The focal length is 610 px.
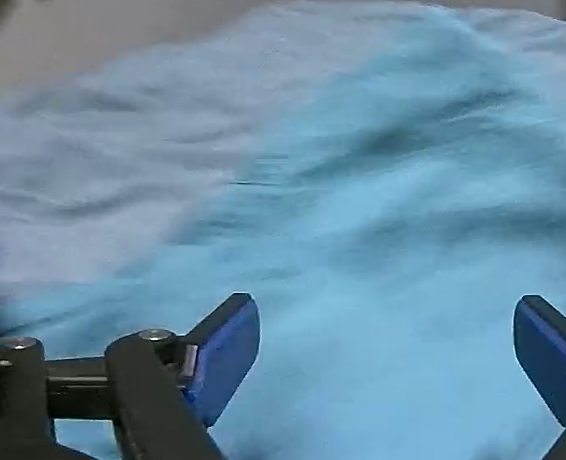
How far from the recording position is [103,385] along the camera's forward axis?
0.090 metres

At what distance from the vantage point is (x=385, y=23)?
0.942 m

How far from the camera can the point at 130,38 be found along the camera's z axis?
2.117 metres

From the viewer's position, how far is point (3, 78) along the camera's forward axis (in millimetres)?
1932

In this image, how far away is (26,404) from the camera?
2.96 inches

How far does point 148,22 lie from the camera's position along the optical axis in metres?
2.128

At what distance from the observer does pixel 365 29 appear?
92.8 centimetres

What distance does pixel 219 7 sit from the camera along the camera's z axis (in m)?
2.247

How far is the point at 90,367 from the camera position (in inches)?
3.64
